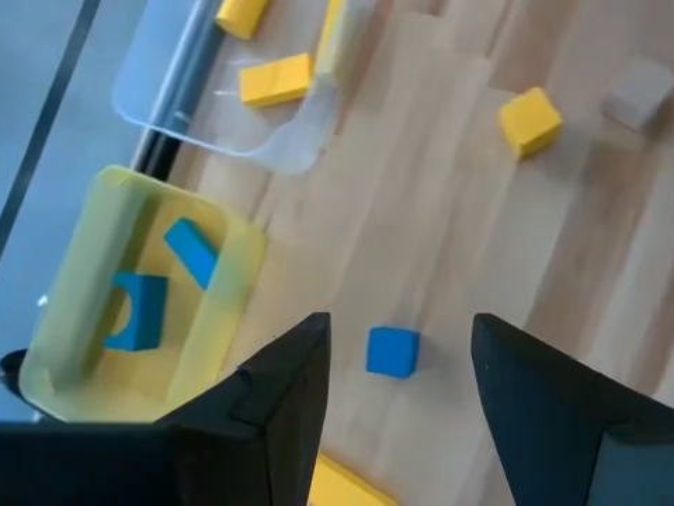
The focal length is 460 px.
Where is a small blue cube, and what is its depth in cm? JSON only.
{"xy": [392, 352], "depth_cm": 30.2}
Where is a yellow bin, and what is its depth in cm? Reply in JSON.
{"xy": [127, 302], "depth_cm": 39.2}
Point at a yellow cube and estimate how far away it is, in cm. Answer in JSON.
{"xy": [531, 121], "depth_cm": 29.4}
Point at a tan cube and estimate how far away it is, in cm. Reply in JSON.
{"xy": [639, 93], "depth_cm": 27.9}
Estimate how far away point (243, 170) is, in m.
0.38
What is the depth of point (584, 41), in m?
0.32
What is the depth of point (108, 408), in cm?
36.3
